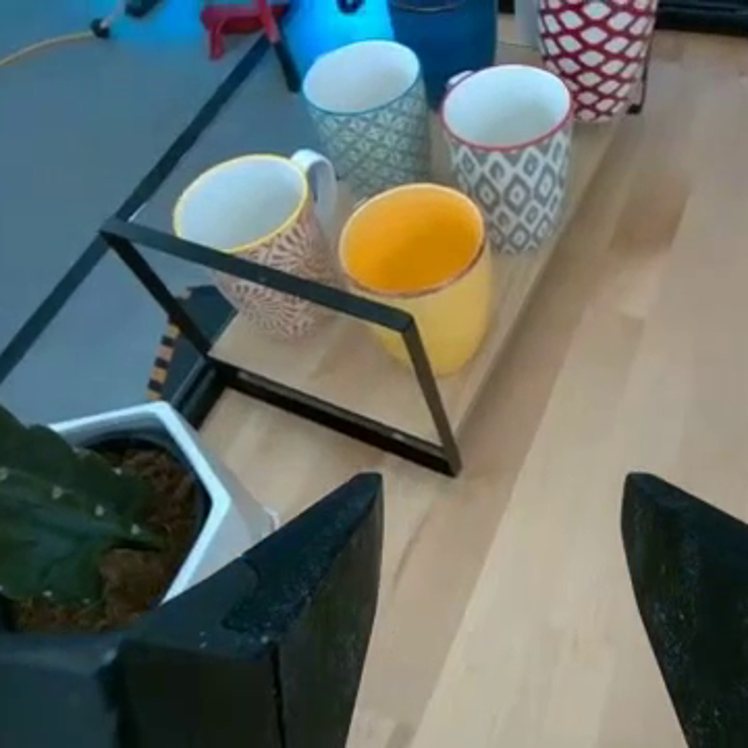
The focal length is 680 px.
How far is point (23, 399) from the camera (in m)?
1.655
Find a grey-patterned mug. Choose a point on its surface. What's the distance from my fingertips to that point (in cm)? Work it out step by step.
Where the fingertips would meet: pixel (500, 498), depth: about 11.0 cm
Grey-patterned mug: pixel (364, 96), depth: about 48.1 cm
Ahead = object depth - fingertip depth = 48.1 - 11.0 = 37.1 cm
Right of the fingertips: about -6.3 cm
Down from the fingertips: about -22.3 cm
Distance = sqrt(ahead^2 + right^2 + down^2) = sqrt(37.1^2 + (-6.3)^2 + (-22.3)^2) = 43.7 cm
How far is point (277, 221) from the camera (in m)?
0.447
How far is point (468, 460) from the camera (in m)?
0.469
